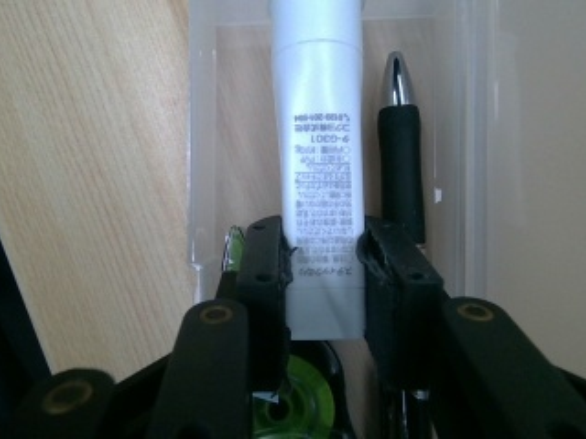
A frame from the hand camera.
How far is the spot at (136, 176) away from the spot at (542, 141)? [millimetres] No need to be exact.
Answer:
Around 124 mm.
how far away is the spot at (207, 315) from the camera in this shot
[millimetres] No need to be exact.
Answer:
Looks like 67 mm.
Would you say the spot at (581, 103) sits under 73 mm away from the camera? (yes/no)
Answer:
No.
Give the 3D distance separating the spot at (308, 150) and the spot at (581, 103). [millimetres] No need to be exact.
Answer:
Estimated: 87 mm.
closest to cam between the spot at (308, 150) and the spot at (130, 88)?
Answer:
The spot at (308, 150) sits closer.
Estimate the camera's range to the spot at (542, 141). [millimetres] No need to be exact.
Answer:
Estimated at 117 mm.
